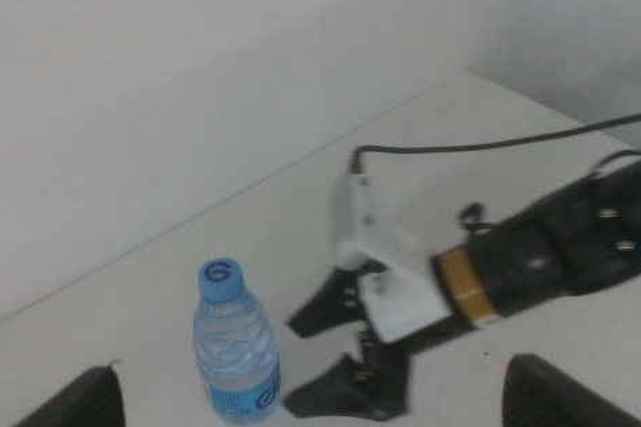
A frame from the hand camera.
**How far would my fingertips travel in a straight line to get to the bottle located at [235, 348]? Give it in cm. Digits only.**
34.8

